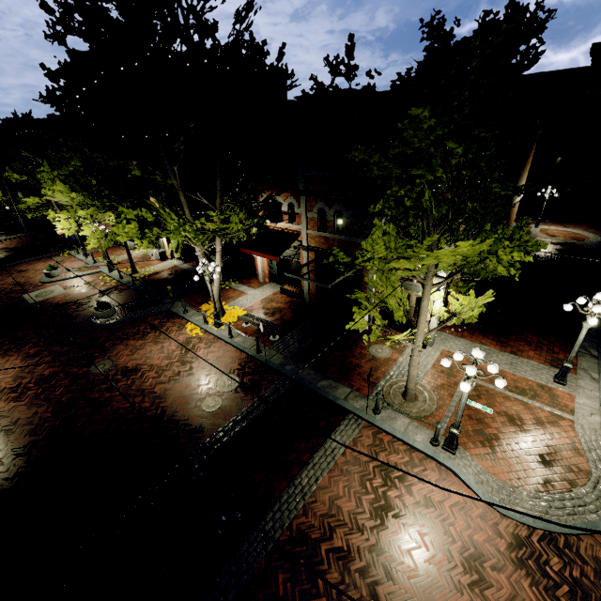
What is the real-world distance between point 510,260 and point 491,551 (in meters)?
6.63

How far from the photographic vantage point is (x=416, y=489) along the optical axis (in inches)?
321

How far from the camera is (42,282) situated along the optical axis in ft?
72.2

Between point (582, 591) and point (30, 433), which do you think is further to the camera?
point (30, 433)

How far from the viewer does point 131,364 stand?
13391 millimetres

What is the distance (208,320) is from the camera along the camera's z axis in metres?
16.1

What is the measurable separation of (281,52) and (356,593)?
1532 centimetres

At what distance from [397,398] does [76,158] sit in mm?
14376

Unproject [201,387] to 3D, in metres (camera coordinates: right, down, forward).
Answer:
(-3.94, 3.46, 11.96)

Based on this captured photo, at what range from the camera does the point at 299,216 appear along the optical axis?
16.2 m

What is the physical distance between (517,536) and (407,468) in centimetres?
271

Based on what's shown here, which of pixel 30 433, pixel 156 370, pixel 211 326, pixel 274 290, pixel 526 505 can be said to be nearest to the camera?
pixel 526 505

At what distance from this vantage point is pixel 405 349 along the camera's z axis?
13266 millimetres

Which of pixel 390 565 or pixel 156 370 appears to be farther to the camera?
pixel 156 370

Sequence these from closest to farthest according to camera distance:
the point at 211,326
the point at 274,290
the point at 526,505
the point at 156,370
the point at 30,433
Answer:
the point at 526,505 → the point at 30,433 → the point at 156,370 → the point at 211,326 → the point at 274,290

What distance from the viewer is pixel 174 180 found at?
41.2 feet

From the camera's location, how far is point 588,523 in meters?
7.25

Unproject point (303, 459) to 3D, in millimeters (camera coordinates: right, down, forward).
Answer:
(99, 4804, 9070)

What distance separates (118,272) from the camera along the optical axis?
21.6m

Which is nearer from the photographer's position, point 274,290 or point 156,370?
point 156,370

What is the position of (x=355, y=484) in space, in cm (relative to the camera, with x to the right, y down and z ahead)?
(153, 511, 836)

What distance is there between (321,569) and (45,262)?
103 ft

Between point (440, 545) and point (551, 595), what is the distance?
211 cm
